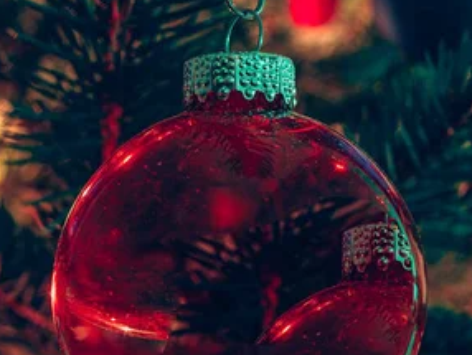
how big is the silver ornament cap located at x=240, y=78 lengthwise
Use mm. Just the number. 19
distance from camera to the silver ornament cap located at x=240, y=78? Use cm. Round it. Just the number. 24
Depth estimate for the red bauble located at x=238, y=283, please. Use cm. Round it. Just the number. 23
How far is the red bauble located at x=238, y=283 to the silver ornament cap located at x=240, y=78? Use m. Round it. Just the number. 0.03
